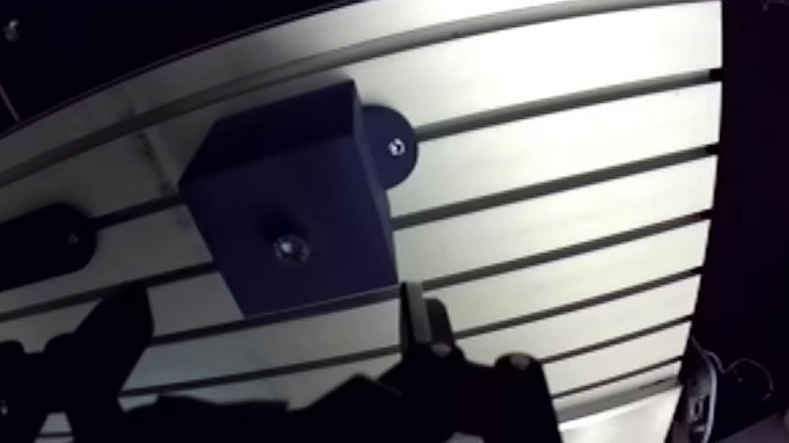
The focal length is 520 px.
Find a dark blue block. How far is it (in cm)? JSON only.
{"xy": [282, 193], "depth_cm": 20.2}
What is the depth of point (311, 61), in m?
0.25
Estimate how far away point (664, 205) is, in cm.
29.1
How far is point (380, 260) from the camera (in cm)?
22.0
